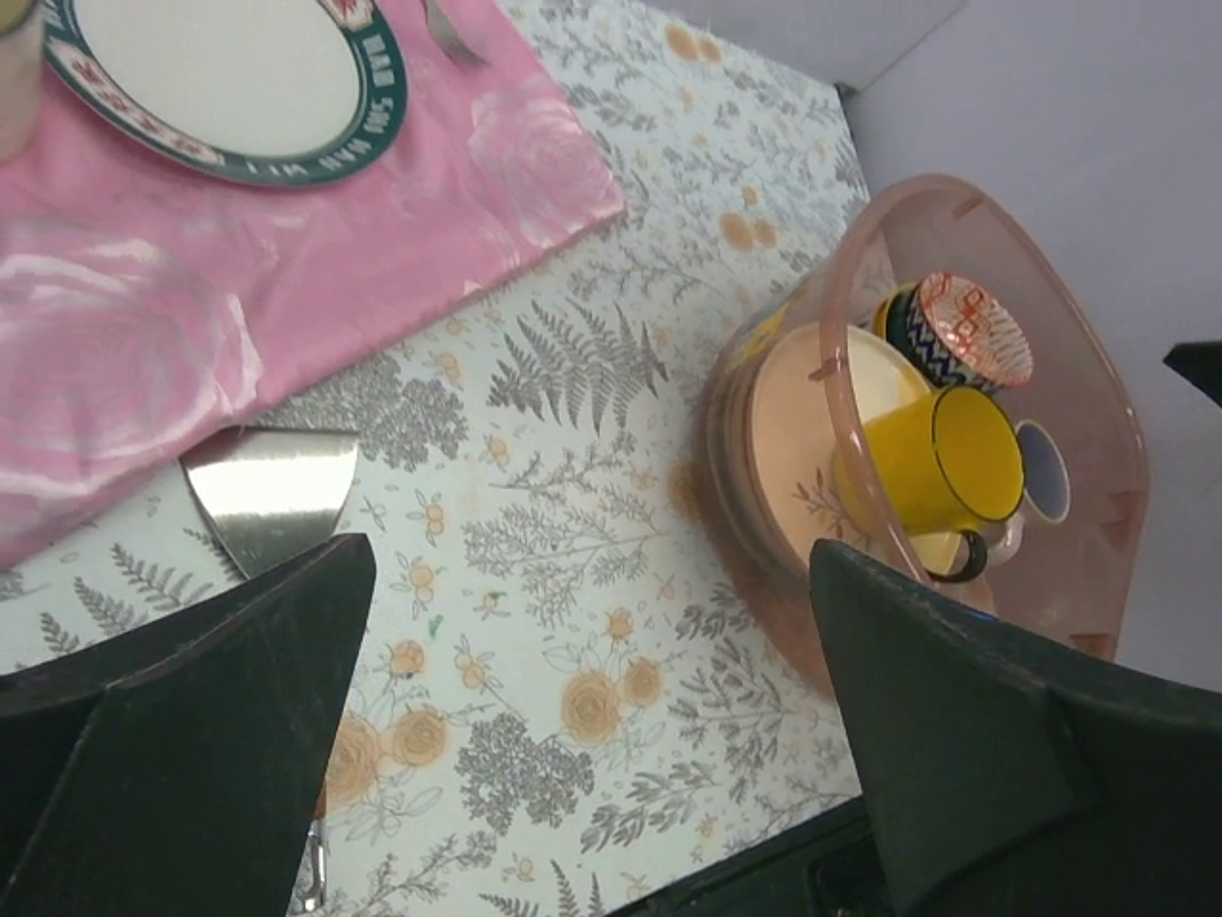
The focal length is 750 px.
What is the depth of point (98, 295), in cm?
33.9
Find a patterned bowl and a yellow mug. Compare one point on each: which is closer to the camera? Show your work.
Patterned bowl: at (965, 342), depth ≈ 59.8 cm
Yellow mug: at (948, 457), depth ≈ 44.6 cm
Comparison: 44.6 < 59.8
Closer to the camera: yellow mug
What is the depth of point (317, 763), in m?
0.12
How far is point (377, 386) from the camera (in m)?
0.42
